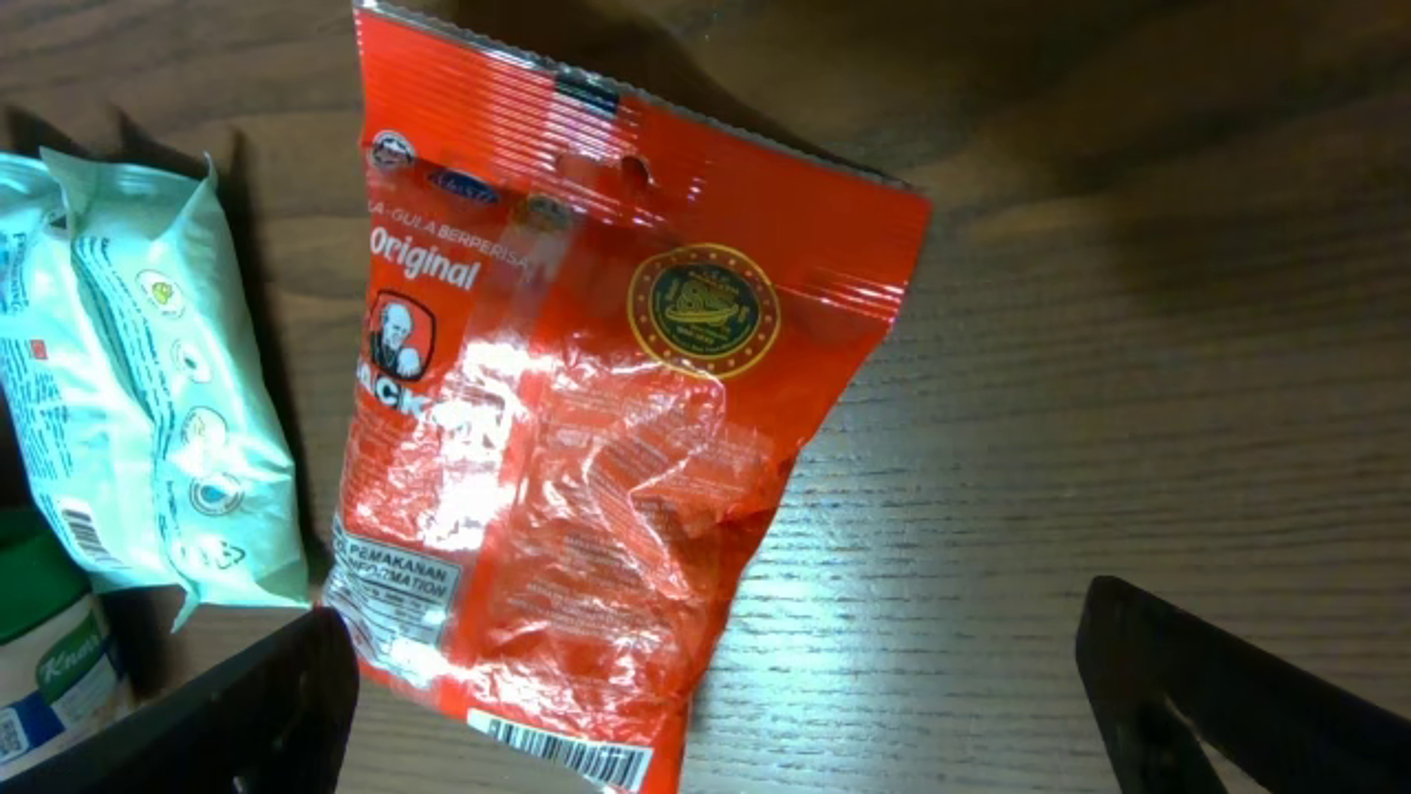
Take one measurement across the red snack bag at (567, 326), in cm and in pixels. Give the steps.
Physical size ≈ 14.0 cm
Edge pixels: (430, 704), (651, 97)
Apparent size = √((651 - 430)² + (704 - 97)²) = 646 px
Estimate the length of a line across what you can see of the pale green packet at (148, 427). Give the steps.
Physical size ≈ 12.3 cm
Edge pixels: (76, 160), (196, 605)
Apparent size = √((196 - 76)² + (605 - 160)²) = 461 px
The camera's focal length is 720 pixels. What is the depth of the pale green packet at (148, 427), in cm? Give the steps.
Depth = focal length × physical size / apparent size = 720 × 12.3 / 461 = 19.2 cm
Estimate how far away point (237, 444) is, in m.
0.189
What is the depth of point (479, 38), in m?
0.130
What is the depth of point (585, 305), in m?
0.134
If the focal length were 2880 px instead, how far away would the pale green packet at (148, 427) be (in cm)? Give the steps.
Depth = focal length × physical size / apparent size = 2880 × 12.3 / 461 = 76.8 cm
